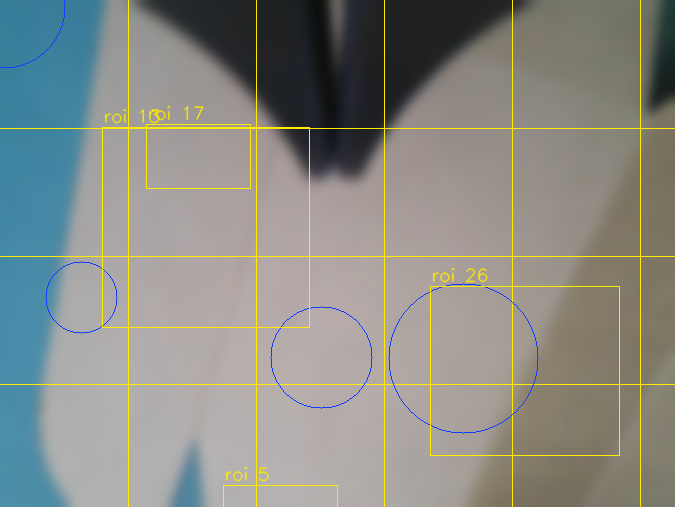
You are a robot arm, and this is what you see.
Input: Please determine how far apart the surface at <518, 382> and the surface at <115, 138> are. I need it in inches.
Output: Approx. 11.2 in.
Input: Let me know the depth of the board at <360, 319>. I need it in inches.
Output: Approx. 13.0 in.
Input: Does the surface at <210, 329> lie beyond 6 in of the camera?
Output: Yep.
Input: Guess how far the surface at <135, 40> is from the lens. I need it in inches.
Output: Approx. 11.3 in.
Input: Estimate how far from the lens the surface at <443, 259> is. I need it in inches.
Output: Approx. 12.6 in.
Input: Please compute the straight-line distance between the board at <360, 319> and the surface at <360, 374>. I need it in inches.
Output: Approx. 1.5 in.
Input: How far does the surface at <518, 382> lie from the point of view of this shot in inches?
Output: Approx. 13.5 in.
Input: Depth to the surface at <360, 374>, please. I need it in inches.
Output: Approx. 13.4 in.
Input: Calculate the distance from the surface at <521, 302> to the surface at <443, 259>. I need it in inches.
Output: Approx. 2.2 in.
